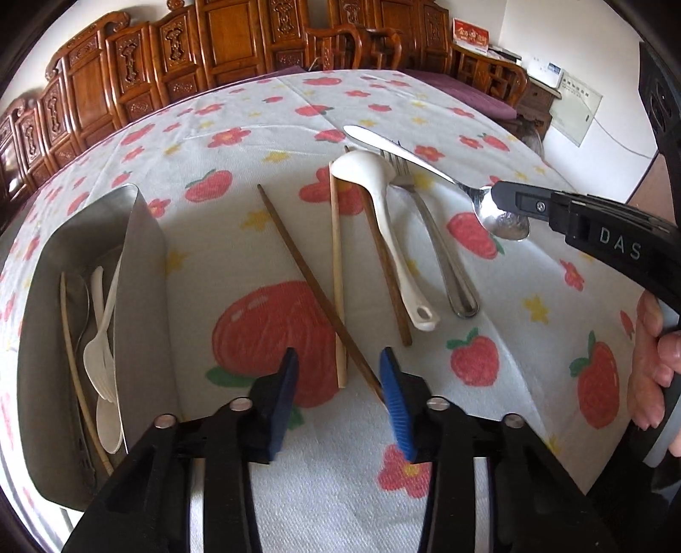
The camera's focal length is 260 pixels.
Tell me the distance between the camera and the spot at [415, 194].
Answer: It's 8.0 inches away.
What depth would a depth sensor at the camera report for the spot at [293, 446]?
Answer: The depth is 4.4 inches.
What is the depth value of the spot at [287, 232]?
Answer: Depth: 7.0 inches.
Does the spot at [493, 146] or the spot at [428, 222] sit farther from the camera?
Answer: The spot at [493, 146] is further.
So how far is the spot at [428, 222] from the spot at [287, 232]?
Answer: Straight line: 4.2 inches.
